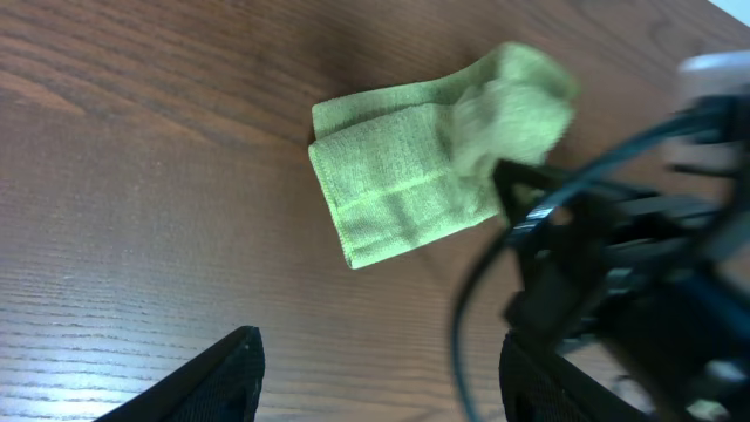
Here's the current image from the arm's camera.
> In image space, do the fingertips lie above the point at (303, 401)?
Yes.
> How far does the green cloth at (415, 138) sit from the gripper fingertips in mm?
236 mm.
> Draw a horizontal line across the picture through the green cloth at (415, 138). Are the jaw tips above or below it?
Below.
